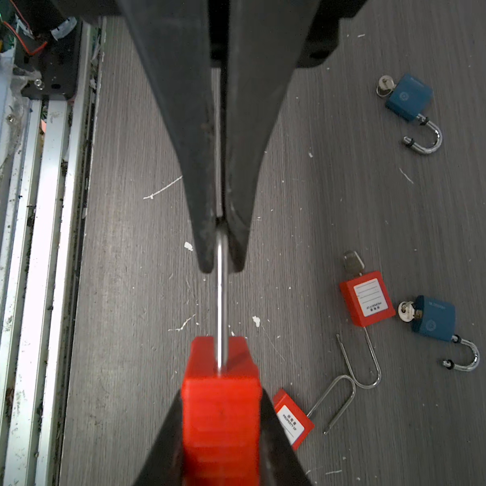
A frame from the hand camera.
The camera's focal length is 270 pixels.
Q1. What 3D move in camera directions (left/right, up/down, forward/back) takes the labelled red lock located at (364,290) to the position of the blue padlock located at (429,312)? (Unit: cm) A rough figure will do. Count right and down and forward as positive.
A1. [+7, +2, +0]

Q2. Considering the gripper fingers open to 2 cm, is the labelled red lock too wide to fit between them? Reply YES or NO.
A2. YES.

